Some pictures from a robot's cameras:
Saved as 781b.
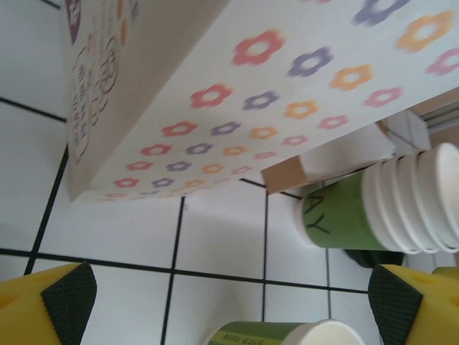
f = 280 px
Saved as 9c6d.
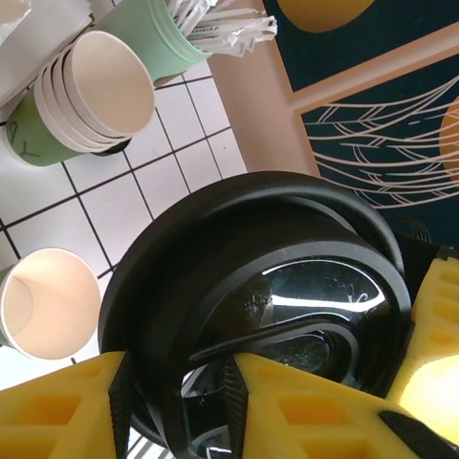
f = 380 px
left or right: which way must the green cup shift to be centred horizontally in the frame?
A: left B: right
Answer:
B
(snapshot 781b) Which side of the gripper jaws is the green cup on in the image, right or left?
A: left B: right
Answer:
B
